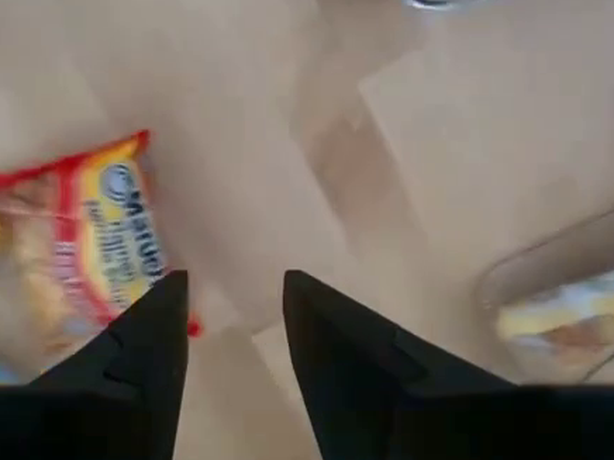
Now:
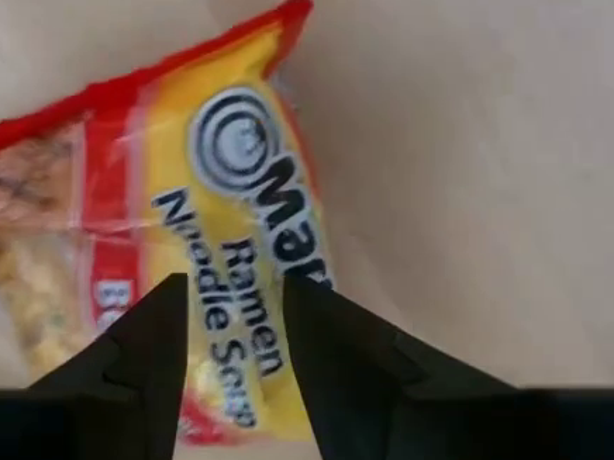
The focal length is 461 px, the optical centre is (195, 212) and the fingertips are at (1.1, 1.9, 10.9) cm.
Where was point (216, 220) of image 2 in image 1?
[109, 213]
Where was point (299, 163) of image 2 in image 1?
[143, 192]
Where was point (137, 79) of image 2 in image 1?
[79, 156]
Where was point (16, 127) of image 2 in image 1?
[25, 173]
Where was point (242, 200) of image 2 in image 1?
[120, 205]
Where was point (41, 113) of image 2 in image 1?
[39, 167]
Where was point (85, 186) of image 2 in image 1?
[60, 197]
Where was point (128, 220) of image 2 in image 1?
[73, 213]
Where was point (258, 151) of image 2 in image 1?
[127, 186]
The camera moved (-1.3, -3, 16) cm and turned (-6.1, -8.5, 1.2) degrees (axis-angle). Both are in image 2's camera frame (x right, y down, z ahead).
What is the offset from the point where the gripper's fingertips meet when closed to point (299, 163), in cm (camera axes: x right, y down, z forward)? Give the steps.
Match in image 1: (143, 192)
Lens distortion: small
With the camera's turn undone = (143, 192) rotated by (6.1, 8.5, -1.2) degrees = (211, 143)
Parallax in x = 211 - 299 = -88 px
Pixels from centre = 211 - 195 = 16 px
Depth = (focal length * move right - pixels from centre * move ahead) / parallax = (461 * (-1.3) - 16 * 16) / (-88) = (-599.3 - 256) / (-88) = -855.3 / (-88) = 9.7 cm
Right of the camera = (x - centre x) * depth / focal length = (299 - 195) * 9.7 / 461 = 2.2 cm
Down from the camera = (y - centre y) * depth / focal length = (163 - 212) * 9.7 / 461 = -1.0 cm
Offset = (right, down, depth) - fingertips = (2.2, -1.0, 9.7) - (1.1, 1.9, 10.9) = (1.1, -2.9, -1.2) cm
Between the fingers? no
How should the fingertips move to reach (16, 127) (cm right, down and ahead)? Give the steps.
Match in image 1: (25, 173)
Lens distortion: small
With the camera's turn undone = (25, 173) rotated by (6.1, 8.5, -1.2) degrees = (96, 128)
Parallax in x = 96 - 16 = 80 px
Pixels from centre = 96 - 195 = -99 px
Depth = (focal length * move right - pixels from centre * move ahead) / parallax = (461 * (-1.3) - (-99) * 16) / 80 = (-599.3 - (-1584)) / 80 = 984.7 / 80 = 12.3 cm
Right of the camera = (x - centre x) * depth / focal length = (16 - 195) * 12.3 / 461 = -4.8 cm
Down from the camera = (y - centre y) * depth / focal length = (127 - 212) * 12.3 / 461 = -2.3 cm
Offset = (right, down, depth) - fingertips = (-4.8, -2.3, 12.3) - (1.1, 1.9, 10.9) = (-5.9, -4.2, 1.4) cm
Between the fingers? no
